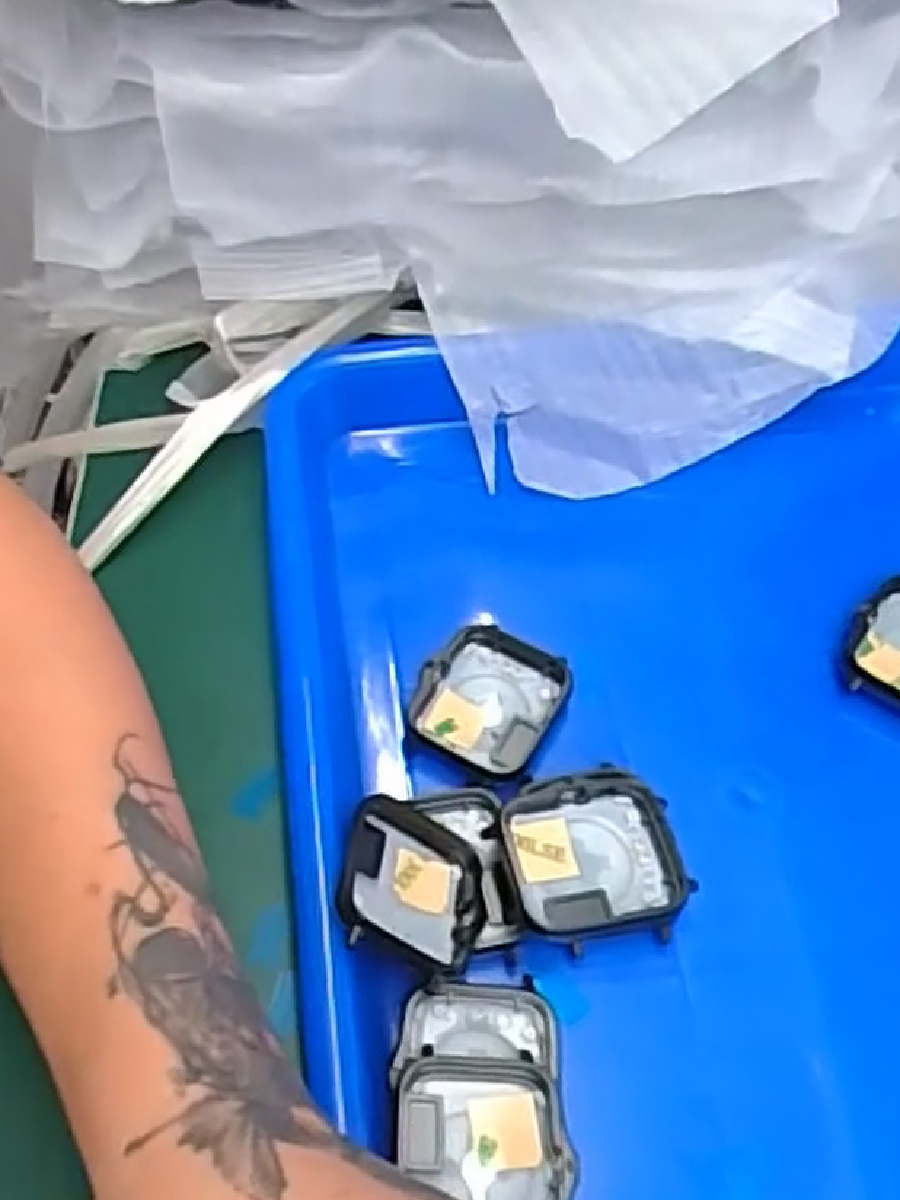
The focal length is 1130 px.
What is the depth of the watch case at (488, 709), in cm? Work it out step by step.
Edge pixels: (424, 663), (548, 731)
Actual size ≈ 4.1 cm
Size in pixels = √((548 - 424)² + (731 - 663)²) = 141 px
Distance from the camera = focal length × actual size / size in pixels = 1130 × 4.1 / 141 = 32.9 cm
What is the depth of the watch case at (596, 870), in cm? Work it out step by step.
Edge pixels: (506, 881), (692, 881)
Actual size ≈ 4.8 cm
Size in pixels = 692 - 506 = 186 px
Distance from the camera = focal length × actual size / size in pixels = 1130 × 4.8 / 186 = 29.2 cm
